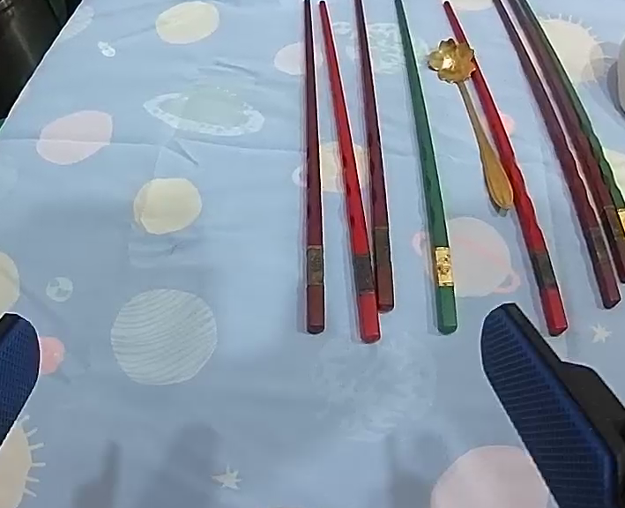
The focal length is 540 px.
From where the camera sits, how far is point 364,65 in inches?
12.26

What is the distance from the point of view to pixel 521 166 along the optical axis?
0.27m

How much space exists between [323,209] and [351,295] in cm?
4.8

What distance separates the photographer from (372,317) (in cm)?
23.0

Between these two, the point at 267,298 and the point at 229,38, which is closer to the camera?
the point at 267,298

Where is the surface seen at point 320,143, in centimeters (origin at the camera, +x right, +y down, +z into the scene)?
(0.5, -5.9, 28.5)

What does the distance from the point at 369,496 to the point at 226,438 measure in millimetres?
61

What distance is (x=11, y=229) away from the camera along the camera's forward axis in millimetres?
262

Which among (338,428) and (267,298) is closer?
(338,428)

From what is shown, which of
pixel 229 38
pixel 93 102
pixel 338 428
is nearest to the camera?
pixel 338 428

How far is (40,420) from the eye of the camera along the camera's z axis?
210mm

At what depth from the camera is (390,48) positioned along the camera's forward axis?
32.3 centimetres

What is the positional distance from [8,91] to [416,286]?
0.54 metres

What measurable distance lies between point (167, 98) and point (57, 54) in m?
0.11

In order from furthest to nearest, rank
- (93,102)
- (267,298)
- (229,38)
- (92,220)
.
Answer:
(229,38), (93,102), (92,220), (267,298)

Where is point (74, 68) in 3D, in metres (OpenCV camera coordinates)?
(-0.161, -0.123, 0.327)

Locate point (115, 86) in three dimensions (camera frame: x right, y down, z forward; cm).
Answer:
(-12.5, -10.3, 31.4)

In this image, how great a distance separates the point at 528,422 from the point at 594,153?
0.727 feet

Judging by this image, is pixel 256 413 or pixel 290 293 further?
pixel 290 293

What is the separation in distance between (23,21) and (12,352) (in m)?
0.58

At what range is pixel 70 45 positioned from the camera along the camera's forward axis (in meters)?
0.34

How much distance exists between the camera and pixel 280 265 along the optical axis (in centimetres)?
24.9

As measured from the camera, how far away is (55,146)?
0.951 feet
